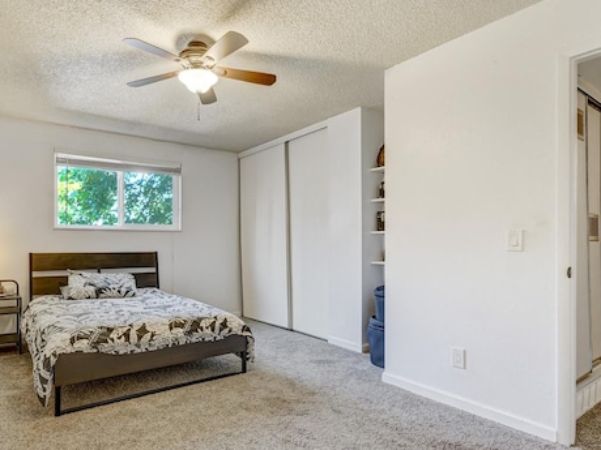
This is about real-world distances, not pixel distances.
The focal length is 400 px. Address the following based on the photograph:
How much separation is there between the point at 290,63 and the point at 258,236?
2868mm

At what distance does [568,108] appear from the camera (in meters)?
2.41

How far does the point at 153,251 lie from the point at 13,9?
3243 mm

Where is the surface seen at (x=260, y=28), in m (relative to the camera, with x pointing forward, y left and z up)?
(2.62, 0.27, 1.27)

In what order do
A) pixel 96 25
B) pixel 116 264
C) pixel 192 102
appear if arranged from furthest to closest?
pixel 116 264 > pixel 192 102 > pixel 96 25

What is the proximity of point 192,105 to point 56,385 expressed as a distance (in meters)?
2.78

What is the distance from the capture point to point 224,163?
5820 mm

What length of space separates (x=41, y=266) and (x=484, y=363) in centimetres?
436

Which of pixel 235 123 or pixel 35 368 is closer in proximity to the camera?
pixel 35 368

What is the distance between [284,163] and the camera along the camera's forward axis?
5.18 meters

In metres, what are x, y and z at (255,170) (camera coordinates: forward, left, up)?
(5.66, 0.67, 0.77)

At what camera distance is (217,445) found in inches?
82.3

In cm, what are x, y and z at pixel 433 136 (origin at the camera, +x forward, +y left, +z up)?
(297, -91, 62)

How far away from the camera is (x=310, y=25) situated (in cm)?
263

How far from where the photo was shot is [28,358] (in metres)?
3.56

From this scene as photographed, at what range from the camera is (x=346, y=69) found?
10.9ft

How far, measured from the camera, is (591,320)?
307 cm

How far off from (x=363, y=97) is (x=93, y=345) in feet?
10.4

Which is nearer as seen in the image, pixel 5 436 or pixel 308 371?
pixel 5 436

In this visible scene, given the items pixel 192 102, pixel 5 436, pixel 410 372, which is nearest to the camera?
pixel 5 436

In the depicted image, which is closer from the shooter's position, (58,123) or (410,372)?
(410,372)

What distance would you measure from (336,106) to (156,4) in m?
2.22

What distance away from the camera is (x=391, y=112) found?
10.7 ft
